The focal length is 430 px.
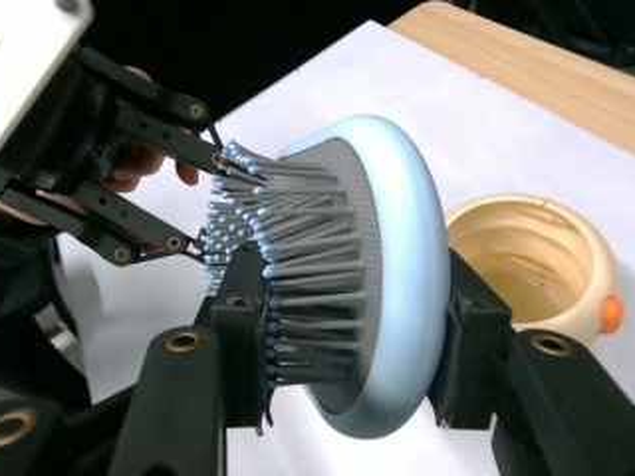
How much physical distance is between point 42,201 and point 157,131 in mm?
55

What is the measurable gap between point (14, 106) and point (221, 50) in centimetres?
97.9

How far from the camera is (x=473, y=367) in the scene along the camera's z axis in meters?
0.08

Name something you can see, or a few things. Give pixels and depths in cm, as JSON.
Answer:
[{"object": "cream bowl", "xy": [536, 262], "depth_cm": 29.3}]

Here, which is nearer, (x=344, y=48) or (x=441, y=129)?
(x=441, y=129)

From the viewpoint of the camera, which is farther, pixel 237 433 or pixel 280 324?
pixel 237 433

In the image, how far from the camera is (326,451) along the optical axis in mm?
303

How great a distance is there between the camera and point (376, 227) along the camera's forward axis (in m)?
0.08

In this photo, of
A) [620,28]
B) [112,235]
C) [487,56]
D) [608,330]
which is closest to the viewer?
[112,235]

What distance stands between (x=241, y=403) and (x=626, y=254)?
34.0cm

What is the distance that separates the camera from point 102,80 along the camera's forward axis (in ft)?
0.59

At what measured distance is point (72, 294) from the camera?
469mm

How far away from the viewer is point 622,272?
1.028 feet

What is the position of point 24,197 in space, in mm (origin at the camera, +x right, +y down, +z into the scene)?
(-119, -17, 168)

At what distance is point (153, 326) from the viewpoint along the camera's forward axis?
411 mm

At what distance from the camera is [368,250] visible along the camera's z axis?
8.5 centimetres

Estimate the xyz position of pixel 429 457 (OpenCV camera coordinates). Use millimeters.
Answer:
(73, 144, 284)

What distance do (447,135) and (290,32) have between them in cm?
80.2
